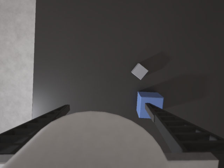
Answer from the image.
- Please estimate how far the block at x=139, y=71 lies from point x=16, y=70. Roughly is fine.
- 1294 mm
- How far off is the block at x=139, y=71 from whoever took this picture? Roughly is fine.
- 245 mm
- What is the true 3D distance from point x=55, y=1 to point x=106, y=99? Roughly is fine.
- 218 mm
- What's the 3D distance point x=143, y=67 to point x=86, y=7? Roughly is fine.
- 160 mm
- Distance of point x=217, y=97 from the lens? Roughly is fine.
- 265 mm
